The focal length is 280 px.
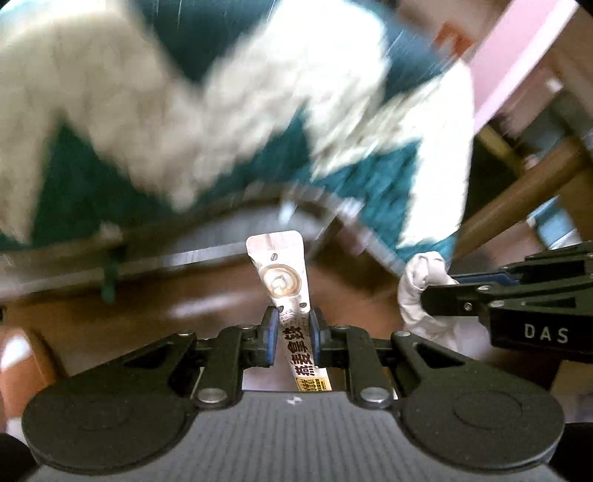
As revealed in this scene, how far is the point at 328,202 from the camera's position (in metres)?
0.372

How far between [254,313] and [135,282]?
0.622ft

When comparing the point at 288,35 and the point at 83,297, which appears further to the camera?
the point at 83,297

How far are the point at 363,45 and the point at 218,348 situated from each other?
0.605 feet

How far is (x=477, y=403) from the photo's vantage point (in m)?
0.047

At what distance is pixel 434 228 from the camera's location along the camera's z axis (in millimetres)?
290

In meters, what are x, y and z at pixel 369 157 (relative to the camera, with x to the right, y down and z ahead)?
(0.077, -0.092, 0.267)

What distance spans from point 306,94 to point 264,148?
0.050 metres

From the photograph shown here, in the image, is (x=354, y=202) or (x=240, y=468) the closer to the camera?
(x=240, y=468)

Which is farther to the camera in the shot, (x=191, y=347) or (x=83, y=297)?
(x=83, y=297)

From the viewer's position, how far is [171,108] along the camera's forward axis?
0.128 m

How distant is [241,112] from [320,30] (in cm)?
7.0

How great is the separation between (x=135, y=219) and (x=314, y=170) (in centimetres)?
17.5

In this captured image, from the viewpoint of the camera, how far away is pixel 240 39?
11.2cm

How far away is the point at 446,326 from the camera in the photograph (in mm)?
152

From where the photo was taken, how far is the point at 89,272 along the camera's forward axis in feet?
0.844

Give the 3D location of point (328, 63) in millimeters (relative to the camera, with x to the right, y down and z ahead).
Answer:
(21, -112, 142)

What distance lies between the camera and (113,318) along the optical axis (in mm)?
333

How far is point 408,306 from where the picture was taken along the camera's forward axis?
16.8cm

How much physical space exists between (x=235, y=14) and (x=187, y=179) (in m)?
0.114

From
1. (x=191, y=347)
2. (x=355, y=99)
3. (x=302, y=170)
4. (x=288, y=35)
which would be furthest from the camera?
(x=302, y=170)

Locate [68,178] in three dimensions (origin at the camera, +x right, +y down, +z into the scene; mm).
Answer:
(-139, -42, 125)

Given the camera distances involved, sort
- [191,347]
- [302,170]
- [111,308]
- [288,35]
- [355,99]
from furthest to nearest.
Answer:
[111,308]
[302,170]
[355,99]
[288,35]
[191,347]
